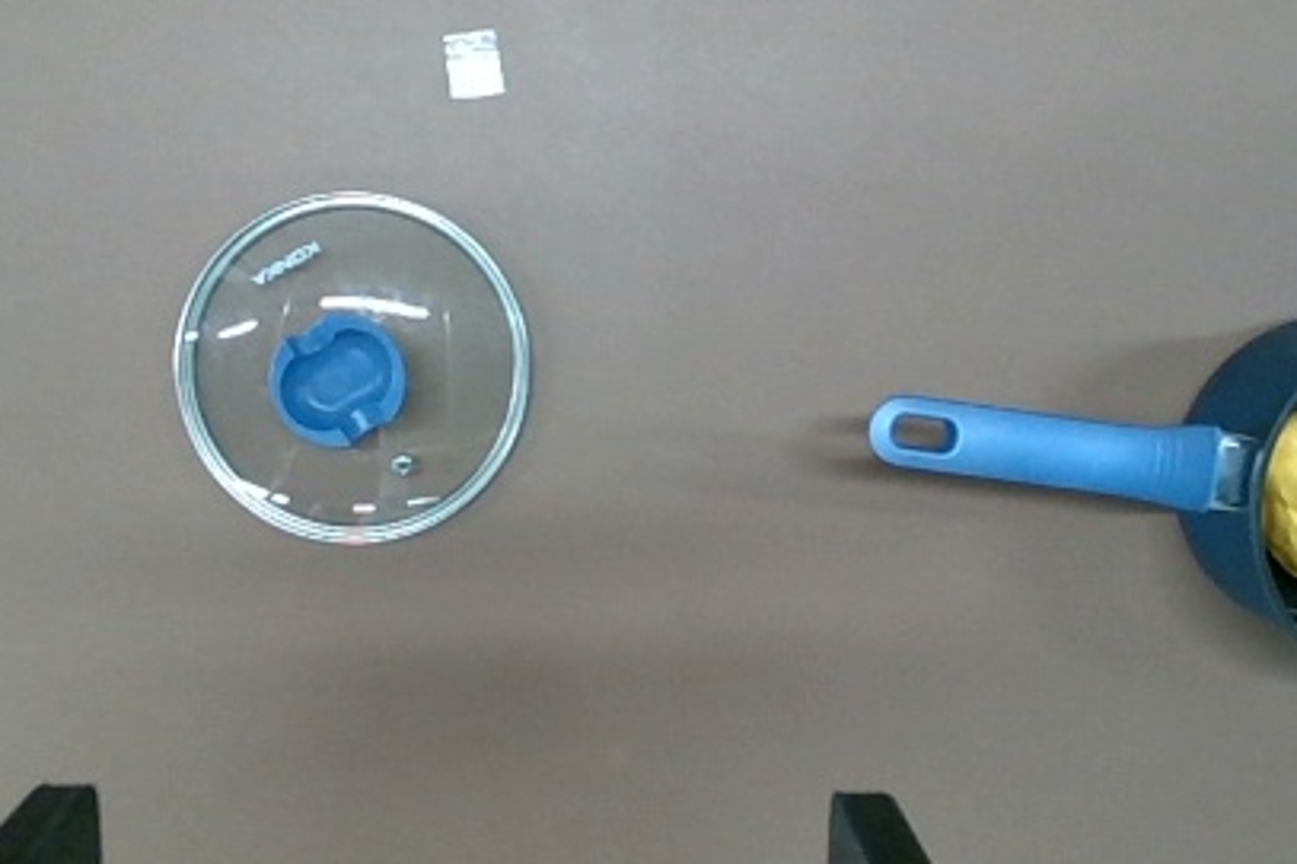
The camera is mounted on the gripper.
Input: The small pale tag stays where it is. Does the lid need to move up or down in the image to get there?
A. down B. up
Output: B
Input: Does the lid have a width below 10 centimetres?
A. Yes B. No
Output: B
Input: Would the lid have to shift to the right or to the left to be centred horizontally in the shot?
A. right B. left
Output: A
